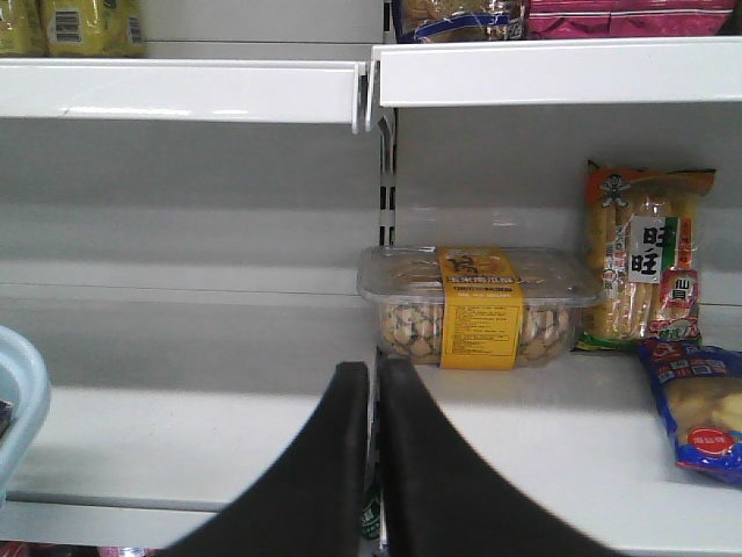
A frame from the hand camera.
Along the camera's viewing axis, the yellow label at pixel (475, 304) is 53.2 centimetres out.
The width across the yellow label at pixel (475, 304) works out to 7.3 centimetres.
